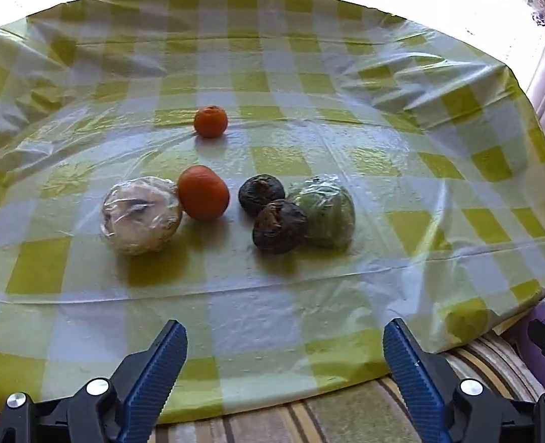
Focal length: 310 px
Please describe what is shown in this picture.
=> Several small, rounded objects, some of which appear to be wrapped in clear film, rest on a checked plastic covering in front of two black gripper fingers.
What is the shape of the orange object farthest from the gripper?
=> Roughly spherical
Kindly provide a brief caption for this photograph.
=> An assortment of small round items lies before a robotic gripper.
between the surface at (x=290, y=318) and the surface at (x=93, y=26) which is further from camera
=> The surface at (x=93, y=26) is deeper.
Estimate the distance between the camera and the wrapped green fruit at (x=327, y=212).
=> It's roughly 23.1 cm from the lens.
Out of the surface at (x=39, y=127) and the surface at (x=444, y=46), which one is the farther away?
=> The surface at (x=444, y=46) is further.
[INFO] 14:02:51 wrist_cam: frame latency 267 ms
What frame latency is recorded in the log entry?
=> 267 ms
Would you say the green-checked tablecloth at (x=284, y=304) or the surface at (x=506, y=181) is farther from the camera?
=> I'd go with the surface at (x=506, y=181).
